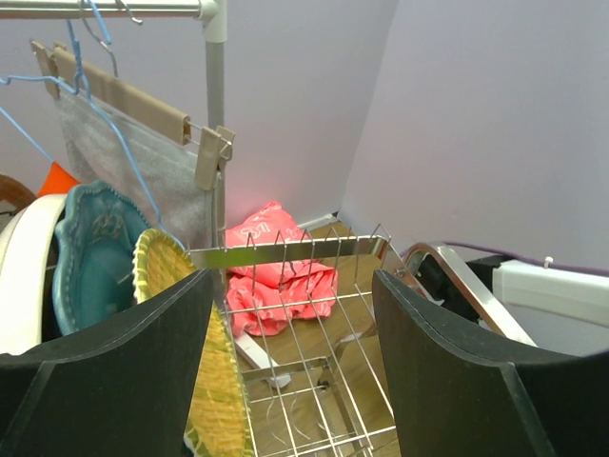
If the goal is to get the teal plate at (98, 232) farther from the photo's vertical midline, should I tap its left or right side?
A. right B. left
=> A
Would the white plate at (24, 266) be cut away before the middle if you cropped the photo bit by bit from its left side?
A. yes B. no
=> A
